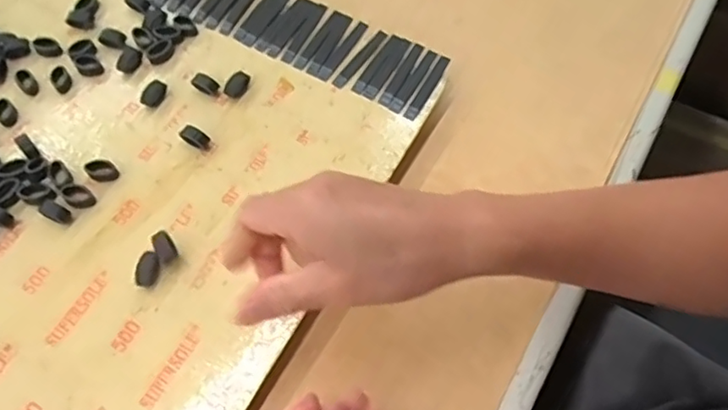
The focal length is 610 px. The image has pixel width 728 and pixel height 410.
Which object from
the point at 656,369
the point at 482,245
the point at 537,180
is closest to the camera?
the point at 482,245

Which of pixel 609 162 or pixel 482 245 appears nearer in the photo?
pixel 482 245

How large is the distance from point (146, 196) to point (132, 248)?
40mm

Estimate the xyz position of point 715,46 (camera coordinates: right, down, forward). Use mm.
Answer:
(714, -322, 1223)

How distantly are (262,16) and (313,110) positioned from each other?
98 mm

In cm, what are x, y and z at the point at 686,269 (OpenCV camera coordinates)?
(19.2, 3.9, 36.0)

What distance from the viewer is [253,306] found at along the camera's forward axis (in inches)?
12.27

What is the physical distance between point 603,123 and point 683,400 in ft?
0.77

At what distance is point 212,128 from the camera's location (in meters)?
0.44

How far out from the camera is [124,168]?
429 millimetres

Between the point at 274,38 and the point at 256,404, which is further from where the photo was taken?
the point at 274,38

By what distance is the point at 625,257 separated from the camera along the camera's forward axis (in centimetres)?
35.1

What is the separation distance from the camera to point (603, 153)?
44.0 cm

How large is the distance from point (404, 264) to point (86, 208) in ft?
0.79

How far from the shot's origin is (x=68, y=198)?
40.7 centimetres

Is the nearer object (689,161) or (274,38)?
(274,38)

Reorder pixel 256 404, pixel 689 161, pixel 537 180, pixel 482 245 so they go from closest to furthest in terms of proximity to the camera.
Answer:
pixel 482 245
pixel 256 404
pixel 537 180
pixel 689 161

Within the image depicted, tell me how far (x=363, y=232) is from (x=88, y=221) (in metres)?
0.22

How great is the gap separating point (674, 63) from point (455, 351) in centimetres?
30.4

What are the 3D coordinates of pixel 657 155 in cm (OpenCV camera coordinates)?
(54.4, -9.2, 111.9)

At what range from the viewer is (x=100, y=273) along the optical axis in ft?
1.29

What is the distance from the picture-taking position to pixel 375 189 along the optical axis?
1.020ft

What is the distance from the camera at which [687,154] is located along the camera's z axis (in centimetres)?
110.1
